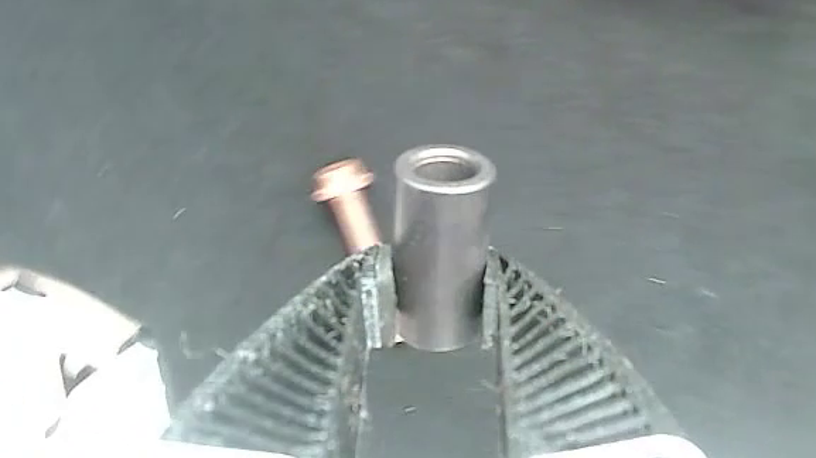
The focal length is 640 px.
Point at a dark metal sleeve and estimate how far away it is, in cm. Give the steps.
Pixel: (454, 198)
Edges: (393, 247), (486, 249)
Size in the image = sqrt((486 - 393)^2 + (249 - 247)^2) = 93 px
Physical size ≈ 1.8 cm
Distance from the camera = focal length * physical size / size in the image = 640 * 1.8 / 93 = 12.4 cm
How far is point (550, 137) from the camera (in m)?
0.253
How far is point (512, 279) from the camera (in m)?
0.123
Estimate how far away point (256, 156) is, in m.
0.264
